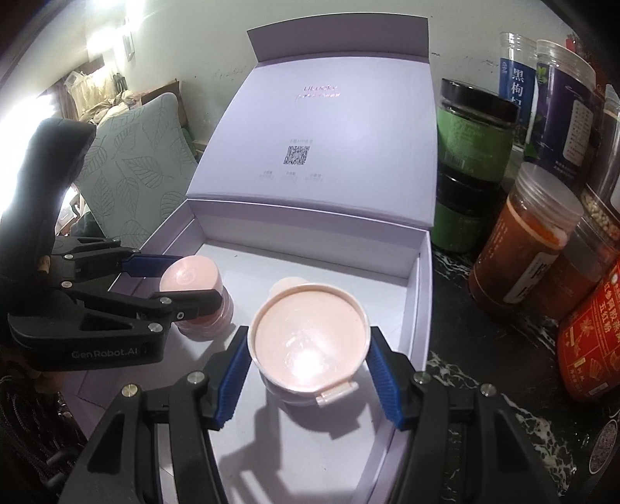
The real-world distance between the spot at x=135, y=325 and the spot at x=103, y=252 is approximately 9.2 centimeters.
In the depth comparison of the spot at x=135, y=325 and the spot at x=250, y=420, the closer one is the spot at x=135, y=325.
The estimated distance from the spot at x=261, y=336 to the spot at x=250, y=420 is 7.3 centimeters.
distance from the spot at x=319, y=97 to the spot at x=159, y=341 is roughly 23.6 centimeters
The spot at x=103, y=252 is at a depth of 12.8 centimeters.
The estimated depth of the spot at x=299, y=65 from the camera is 20.8 centimeters.
